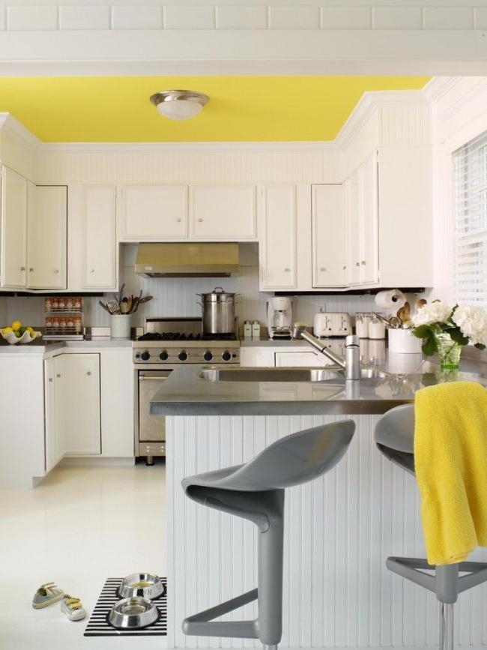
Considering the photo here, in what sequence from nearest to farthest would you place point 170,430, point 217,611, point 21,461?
point 217,611 → point 170,430 → point 21,461

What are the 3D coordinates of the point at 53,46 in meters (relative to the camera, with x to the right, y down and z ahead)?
(-0.66, -0.96, 2.18)

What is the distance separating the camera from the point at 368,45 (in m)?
2.19

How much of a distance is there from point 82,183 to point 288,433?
3.61 meters

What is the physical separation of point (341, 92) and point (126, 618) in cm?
310

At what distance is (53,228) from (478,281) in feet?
10.8

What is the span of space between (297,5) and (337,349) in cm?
302

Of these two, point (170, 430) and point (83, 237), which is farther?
point (83, 237)

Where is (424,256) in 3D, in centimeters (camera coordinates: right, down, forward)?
(116, -44, 404)

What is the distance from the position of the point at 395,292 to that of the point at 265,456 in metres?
3.06

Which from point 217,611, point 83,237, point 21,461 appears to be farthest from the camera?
point 83,237

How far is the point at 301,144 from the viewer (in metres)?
5.06

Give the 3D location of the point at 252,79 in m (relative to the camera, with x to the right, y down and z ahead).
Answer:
(0.05, -1.39, 3.56)

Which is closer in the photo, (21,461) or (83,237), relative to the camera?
(21,461)

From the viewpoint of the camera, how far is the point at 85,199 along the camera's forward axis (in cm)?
508

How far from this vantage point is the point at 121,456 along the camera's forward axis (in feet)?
15.9

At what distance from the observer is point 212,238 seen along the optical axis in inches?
201

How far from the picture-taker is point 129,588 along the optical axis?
8.75ft

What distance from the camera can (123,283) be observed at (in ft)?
17.7

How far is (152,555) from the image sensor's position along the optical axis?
310cm

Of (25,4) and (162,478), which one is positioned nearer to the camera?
(25,4)

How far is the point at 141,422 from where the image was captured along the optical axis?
15.8 ft

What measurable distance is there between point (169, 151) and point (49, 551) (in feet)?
10.5
